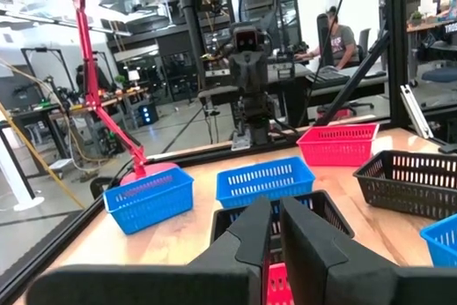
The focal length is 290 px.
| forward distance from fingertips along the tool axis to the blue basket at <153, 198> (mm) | 338 |
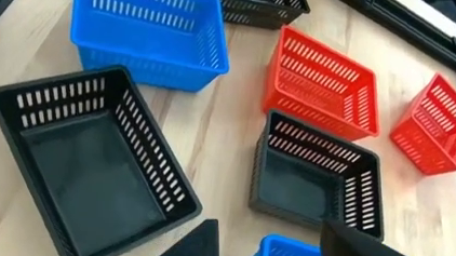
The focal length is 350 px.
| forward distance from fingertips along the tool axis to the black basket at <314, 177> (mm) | 310 |
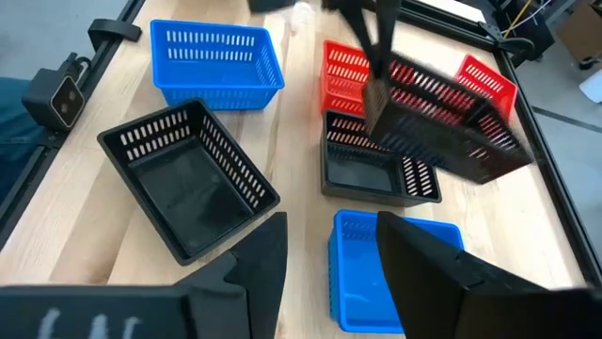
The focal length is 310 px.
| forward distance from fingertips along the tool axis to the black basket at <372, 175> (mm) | 304 |
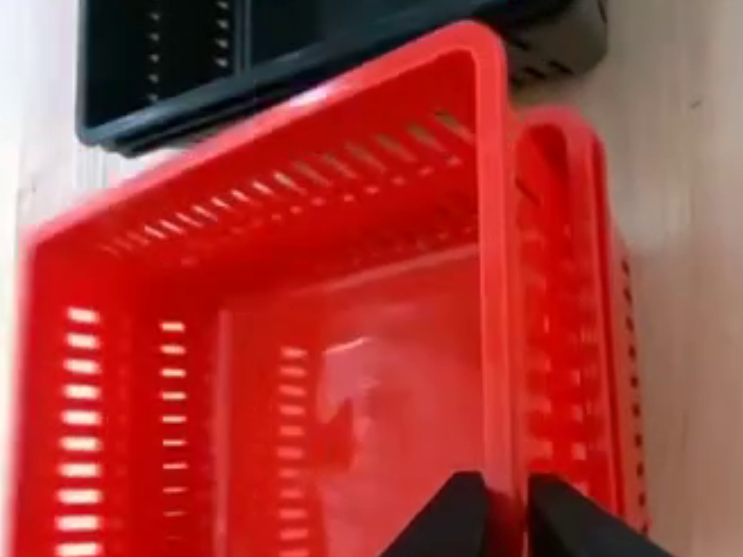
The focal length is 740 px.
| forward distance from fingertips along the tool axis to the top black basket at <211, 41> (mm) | 179 |
